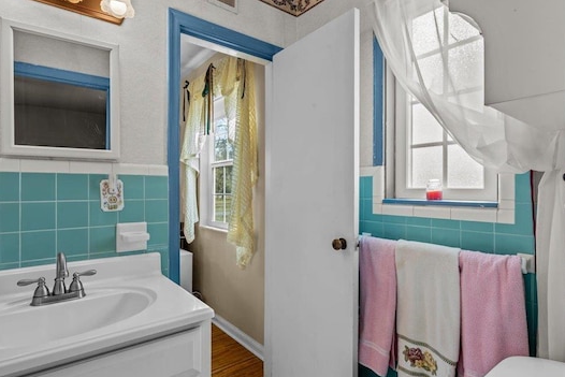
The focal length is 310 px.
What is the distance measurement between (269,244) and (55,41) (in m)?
1.43

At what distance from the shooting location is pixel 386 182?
1.55m

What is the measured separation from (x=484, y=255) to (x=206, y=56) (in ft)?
8.38

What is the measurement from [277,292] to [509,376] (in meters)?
1.18

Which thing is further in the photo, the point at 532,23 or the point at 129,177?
the point at 129,177

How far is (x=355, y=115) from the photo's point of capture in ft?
4.45

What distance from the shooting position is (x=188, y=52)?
2735mm

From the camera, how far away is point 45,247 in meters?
1.16

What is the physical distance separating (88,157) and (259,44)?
113 cm

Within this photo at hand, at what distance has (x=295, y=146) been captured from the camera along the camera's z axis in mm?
1709

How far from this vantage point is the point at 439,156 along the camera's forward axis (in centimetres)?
142

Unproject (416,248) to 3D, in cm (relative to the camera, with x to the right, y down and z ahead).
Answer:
(54, 24, 128)

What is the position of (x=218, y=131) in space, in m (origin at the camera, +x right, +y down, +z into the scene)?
(-0.58, -0.51, 2.82)

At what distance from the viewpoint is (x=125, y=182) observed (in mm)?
1332

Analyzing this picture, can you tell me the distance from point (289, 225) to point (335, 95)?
2.40 feet

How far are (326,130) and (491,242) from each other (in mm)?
806

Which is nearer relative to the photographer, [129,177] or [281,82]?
[129,177]

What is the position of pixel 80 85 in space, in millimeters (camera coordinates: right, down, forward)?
(-820, -416, 1245)

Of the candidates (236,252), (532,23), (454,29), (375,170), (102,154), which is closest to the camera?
(532,23)

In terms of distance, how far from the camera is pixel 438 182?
1.38 meters

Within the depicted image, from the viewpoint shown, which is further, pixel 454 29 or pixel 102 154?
pixel 102 154

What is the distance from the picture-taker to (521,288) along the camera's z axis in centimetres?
105

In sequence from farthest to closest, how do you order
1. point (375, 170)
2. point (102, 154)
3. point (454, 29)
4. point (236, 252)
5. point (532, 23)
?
point (236, 252) > point (375, 170) > point (102, 154) > point (454, 29) > point (532, 23)
